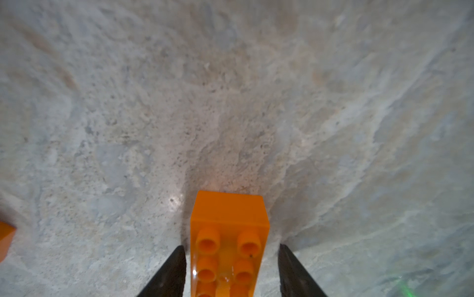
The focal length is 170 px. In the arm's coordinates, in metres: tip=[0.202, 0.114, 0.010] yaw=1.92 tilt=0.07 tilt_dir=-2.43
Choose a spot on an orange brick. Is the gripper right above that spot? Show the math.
Orange brick: at (227, 231)
Going straight down, the gripper lands at: (231, 251)
Error right in the picture ≈ -0.001 m
Error up in the picture ≈ 0.029 m
Picture right, in the arm's axes = (cos(yaw), sin(yaw)) = (cos(1.92), sin(1.92)) = (-0.342, 0.940)
Picture up, in the arm's axes = (-sin(yaw), cos(yaw)) = (-0.940, -0.342)
Move = error right * picture right + error up * picture up = -0.001 * (-0.342, 0.940) + 0.029 * (-0.940, -0.342) = (-0.027, -0.011) m
Goal = tip + move = (0.202, 0.114) + (-0.027, -0.011) = (0.175, 0.103) m
Length of the move = sqrt((-0.027)^2 + (-0.011)^2) = 0.029 m
Lined up (within 0.02 m)? 0.029 >= 0.02, so no
